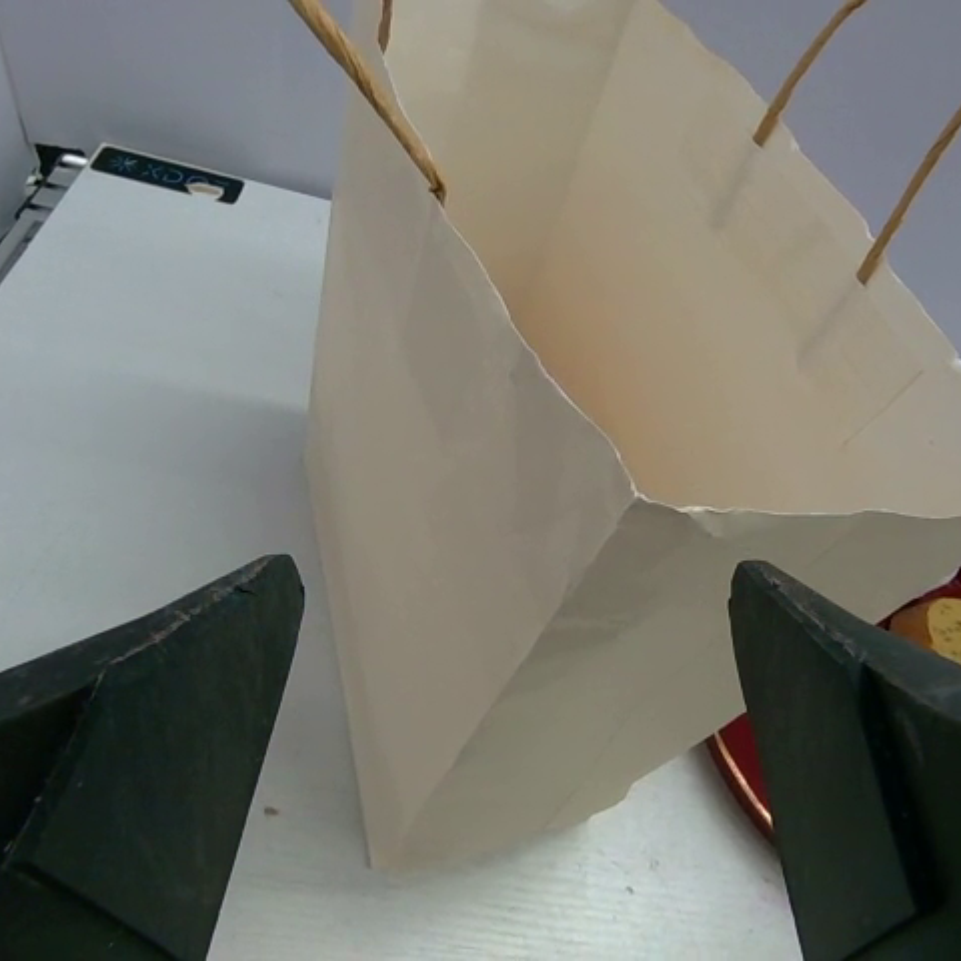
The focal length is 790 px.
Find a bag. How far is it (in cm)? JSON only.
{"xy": [575, 501], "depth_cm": 16.4}
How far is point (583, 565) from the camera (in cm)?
16.6
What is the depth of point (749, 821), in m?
0.448
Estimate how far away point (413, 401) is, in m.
0.245
